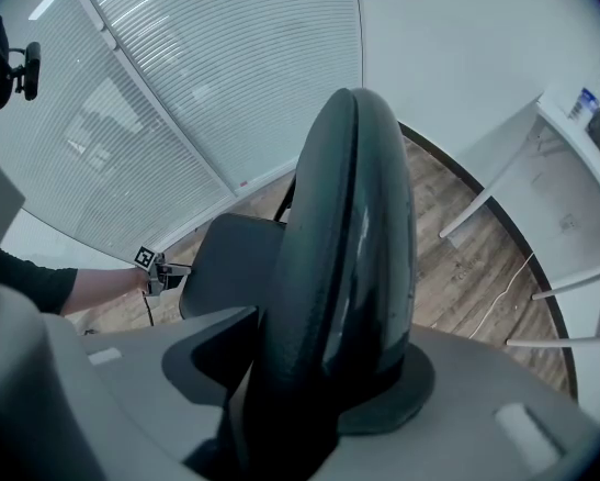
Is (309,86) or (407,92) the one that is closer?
(309,86)

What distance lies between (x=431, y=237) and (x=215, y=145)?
129.4cm

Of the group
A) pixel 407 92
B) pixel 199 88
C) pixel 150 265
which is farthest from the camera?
pixel 407 92

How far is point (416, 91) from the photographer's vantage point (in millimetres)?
714

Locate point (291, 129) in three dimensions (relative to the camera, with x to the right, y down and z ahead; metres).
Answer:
(-0.053, -0.682, 0.888)

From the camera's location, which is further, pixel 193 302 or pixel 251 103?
pixel 251 103

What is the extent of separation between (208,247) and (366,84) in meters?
1.32

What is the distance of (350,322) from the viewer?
5.9 cm

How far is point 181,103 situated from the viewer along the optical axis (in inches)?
19.81

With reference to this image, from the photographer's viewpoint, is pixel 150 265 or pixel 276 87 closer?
pixel 150 265

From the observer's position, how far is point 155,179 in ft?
2.36

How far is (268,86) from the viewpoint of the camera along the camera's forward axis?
2.041 feet

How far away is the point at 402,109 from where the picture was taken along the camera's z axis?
91.8 cm

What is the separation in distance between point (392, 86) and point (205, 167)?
1416 millimetres

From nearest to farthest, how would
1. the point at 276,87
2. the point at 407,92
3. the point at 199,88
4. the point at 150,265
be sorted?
the point at 150,265 < the point at 199,88 < the point at 276,87 < the point at 407,92

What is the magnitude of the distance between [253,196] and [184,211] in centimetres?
50.5

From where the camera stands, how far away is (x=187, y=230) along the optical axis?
3.643ft

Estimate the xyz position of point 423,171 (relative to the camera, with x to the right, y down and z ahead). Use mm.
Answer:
(859, -459, 931)

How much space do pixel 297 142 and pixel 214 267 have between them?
3.036 ft

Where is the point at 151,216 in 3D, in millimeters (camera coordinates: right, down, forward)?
(-1001, -143, 886)

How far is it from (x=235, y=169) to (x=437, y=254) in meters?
1.27

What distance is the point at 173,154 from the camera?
67.5cm

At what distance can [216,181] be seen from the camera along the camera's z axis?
929mm
